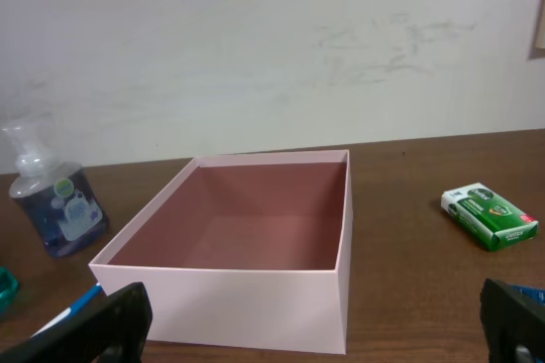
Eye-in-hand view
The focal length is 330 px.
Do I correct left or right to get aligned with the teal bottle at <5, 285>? Confirmed: left.
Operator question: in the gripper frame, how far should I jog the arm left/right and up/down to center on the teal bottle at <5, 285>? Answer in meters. Go 0.331 m to the left and 0.181 m down.
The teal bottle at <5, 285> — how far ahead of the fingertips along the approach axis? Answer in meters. Roughly 0.200 m.
